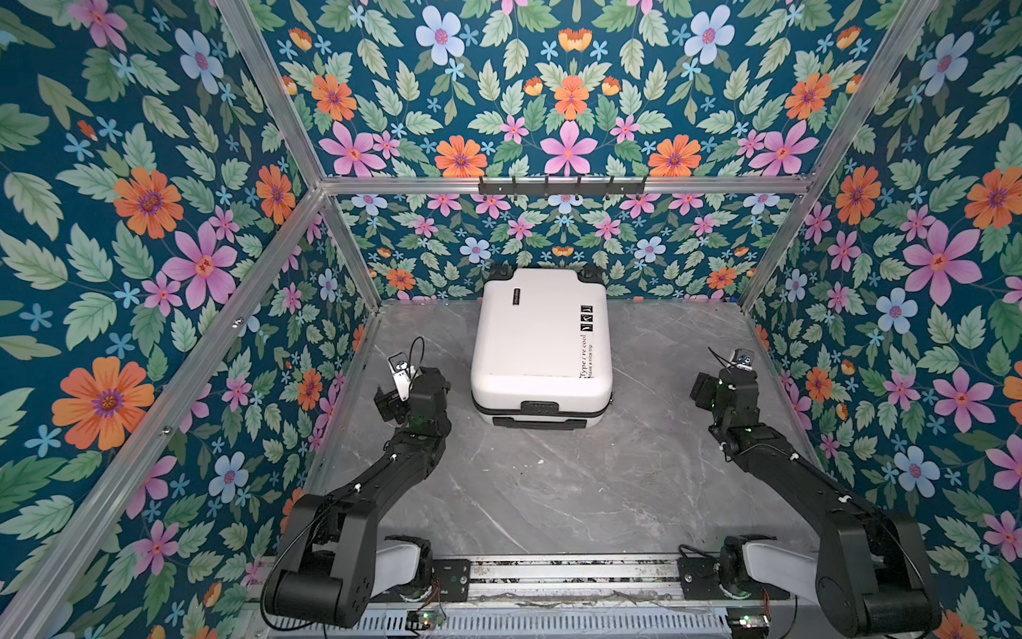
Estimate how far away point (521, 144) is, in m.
0.88
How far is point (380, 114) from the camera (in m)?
0.83
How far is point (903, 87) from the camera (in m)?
0.74
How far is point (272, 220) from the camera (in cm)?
81.3
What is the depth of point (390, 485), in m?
0.53
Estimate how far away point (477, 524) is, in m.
0.83
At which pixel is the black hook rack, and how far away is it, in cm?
(513, 188), 93.3 cm
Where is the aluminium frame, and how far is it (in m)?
(174, 390), 0.574 m
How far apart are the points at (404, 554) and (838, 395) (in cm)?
96.4
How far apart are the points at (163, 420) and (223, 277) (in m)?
0.28
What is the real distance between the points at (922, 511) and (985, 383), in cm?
27.2
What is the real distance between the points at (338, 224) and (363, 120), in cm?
28.7
